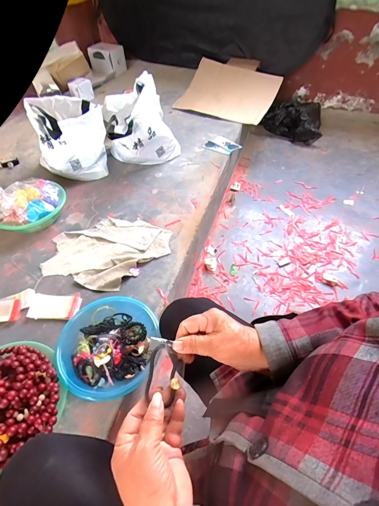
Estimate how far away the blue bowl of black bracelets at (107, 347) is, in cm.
62.8
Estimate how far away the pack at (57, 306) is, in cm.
73.2
